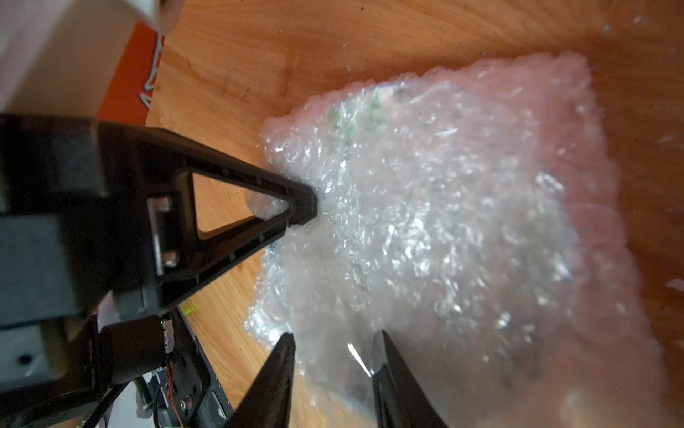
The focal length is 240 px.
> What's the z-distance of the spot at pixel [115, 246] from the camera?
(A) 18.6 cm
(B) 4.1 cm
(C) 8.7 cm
C
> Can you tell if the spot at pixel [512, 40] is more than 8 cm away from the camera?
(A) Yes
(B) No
A
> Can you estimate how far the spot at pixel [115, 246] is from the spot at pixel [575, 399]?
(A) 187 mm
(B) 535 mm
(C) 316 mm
A
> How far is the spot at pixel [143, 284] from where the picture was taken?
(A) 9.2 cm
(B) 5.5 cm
A
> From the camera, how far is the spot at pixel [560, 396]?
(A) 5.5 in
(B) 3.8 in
B
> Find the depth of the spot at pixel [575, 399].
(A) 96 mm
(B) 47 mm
A
